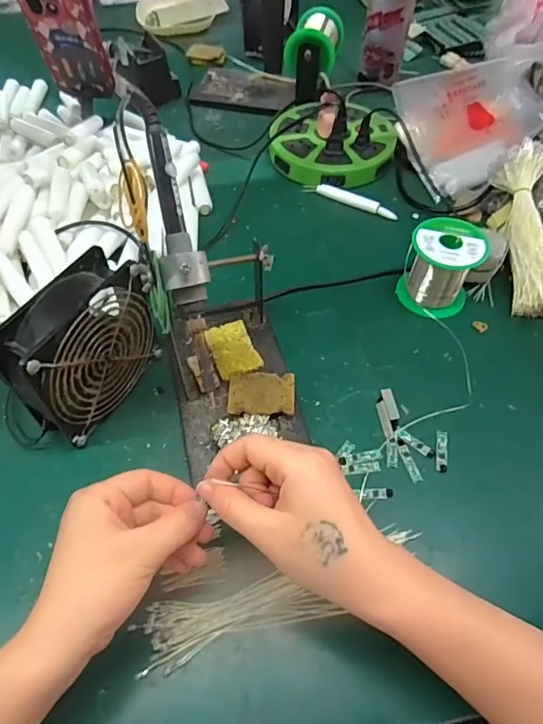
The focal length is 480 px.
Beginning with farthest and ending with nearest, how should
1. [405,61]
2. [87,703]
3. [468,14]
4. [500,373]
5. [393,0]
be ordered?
1. [468,14]
2. [405,61]
3. [393,0]
4. [500,373]
5. [87,703]

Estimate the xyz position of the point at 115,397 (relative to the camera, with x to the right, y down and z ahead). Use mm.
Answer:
(-137, 31, 414)

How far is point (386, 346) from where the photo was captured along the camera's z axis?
0.465m

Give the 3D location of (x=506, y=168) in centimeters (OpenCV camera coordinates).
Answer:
(24.8, -20.5, 51.4)

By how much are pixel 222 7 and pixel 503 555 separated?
952 mm

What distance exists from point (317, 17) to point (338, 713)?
76.4 cm

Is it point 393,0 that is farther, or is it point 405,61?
point 405,61

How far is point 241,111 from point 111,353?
498 mm

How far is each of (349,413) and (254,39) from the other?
656 mm

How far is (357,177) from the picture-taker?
58.9cm

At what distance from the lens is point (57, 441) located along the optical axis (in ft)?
1.303

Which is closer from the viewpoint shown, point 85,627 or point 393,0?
point 85,627

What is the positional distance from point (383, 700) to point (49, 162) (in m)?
0.603

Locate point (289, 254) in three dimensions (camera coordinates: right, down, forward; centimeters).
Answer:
(1.9, -12.1, 53.8)

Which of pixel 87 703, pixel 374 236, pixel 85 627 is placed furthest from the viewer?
pixel 374 236

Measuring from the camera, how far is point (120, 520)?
0.924 ft

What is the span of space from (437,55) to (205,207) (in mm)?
508

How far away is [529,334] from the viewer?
47.5 centimetres

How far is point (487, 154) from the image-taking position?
0.602m

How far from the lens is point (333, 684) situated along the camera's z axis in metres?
0.304

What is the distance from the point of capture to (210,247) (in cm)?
53.7

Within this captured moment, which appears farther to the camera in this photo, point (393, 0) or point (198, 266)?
point (393, 0)

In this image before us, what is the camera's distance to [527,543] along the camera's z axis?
0.356 metres
